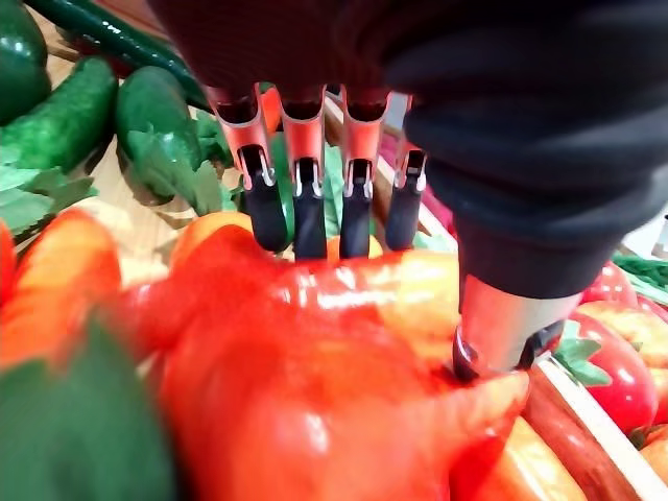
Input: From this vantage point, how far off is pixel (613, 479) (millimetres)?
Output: Approximately 94 millimetres
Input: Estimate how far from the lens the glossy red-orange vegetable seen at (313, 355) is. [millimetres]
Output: Approximately 87 millimetres
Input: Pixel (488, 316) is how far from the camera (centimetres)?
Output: Approximately 7.4 centimetres
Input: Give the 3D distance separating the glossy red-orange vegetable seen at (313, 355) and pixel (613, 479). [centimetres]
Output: Approximately 9.8 centimetres
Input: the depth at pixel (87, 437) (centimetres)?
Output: Approximately 6.9 centimetres
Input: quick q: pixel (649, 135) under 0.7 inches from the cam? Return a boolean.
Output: False
